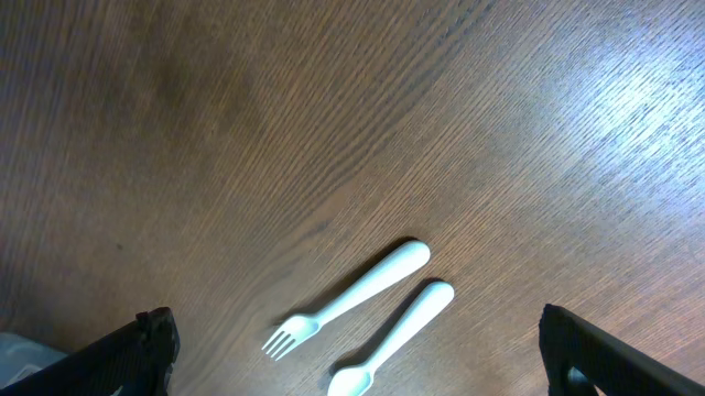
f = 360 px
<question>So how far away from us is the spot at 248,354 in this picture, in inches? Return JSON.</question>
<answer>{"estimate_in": 12.4}</answer>
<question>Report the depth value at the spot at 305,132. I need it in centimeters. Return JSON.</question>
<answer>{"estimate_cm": 21.8}</answer>
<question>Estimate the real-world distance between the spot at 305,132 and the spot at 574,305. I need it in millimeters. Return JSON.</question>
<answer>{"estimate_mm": 233}</answer>
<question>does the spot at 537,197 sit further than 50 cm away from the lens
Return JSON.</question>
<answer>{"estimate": false}</answer>
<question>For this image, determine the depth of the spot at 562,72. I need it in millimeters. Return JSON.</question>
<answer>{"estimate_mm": 193}</answer>
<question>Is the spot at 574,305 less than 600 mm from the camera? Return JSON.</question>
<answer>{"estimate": true}</answer>
